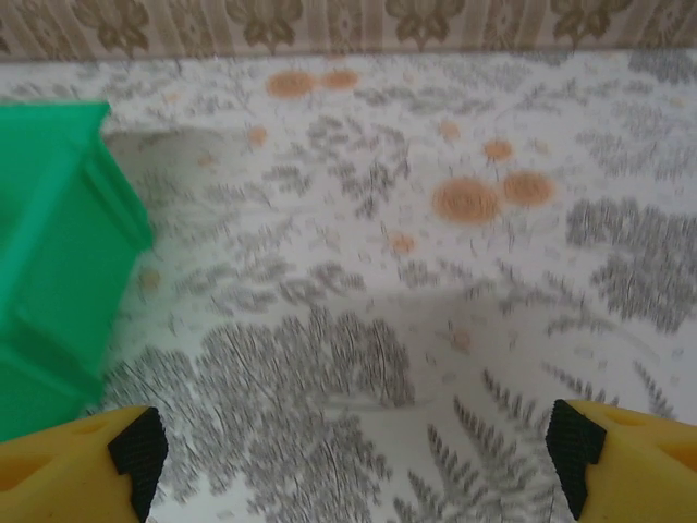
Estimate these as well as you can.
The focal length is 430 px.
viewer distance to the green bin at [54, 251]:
175 millimeters
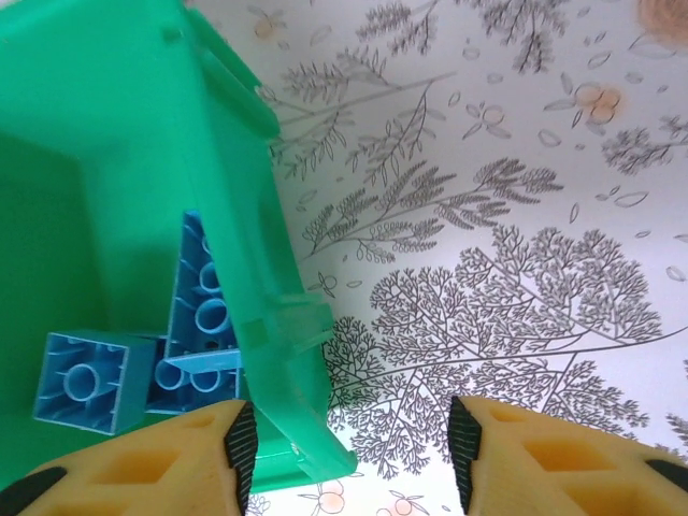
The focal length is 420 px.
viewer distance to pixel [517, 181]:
170 millimeters
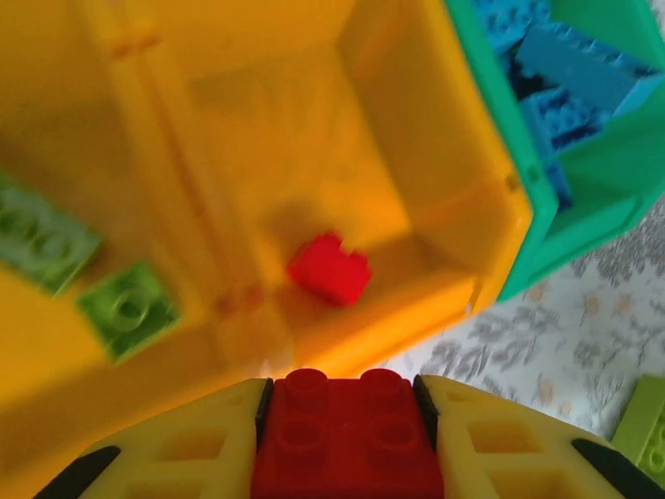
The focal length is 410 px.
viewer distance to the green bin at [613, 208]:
227 millimeters
